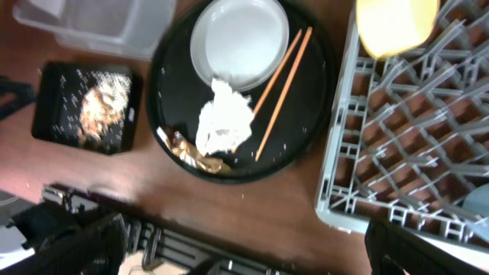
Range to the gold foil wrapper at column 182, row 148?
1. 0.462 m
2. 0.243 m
1
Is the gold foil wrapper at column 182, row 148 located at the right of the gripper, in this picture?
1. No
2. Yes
1
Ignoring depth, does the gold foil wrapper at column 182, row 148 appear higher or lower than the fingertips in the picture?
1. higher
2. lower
1
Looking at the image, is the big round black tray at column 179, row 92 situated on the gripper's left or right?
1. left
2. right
1
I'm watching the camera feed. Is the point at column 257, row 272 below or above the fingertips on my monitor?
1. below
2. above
1
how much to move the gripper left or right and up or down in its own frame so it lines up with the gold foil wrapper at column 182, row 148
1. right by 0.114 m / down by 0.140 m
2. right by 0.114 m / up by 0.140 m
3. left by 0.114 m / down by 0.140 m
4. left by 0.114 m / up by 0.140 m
3
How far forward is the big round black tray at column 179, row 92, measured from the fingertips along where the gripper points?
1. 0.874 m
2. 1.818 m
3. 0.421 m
3
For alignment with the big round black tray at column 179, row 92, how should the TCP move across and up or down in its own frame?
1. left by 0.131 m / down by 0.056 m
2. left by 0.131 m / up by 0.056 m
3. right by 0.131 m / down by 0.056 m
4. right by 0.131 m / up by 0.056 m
1
